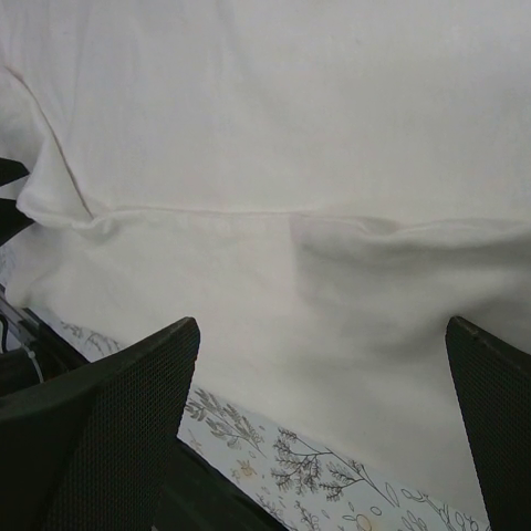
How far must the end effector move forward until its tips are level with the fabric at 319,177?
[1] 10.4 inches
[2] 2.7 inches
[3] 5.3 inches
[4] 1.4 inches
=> [2] 2.7 inches
